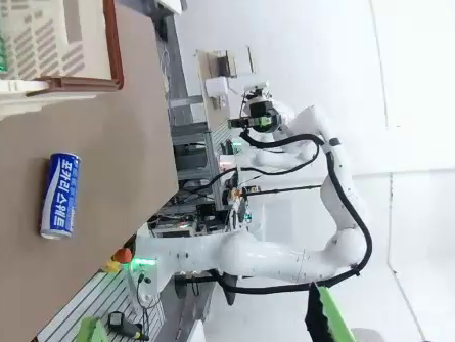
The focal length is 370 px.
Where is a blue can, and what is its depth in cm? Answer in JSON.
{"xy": [59, 196], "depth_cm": 55.3}
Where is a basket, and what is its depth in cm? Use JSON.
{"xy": [11, 84], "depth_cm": 23.8}
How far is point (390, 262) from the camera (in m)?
4.30
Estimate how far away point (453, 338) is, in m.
2.82
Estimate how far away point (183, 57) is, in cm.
429.0
